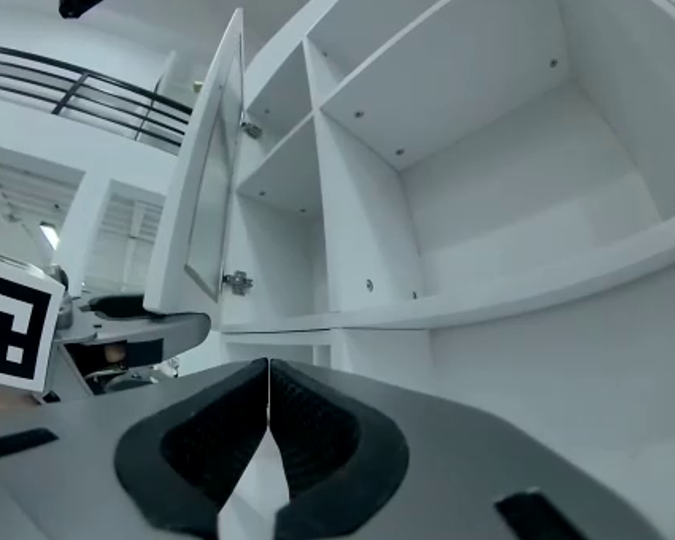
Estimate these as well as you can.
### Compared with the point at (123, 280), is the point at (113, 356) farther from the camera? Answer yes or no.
No

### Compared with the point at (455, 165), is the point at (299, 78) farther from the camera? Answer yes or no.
Yes

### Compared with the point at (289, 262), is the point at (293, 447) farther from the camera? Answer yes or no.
No

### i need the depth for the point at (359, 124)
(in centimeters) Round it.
36 centimetres

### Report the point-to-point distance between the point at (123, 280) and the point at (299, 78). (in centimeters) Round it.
431 centimetres

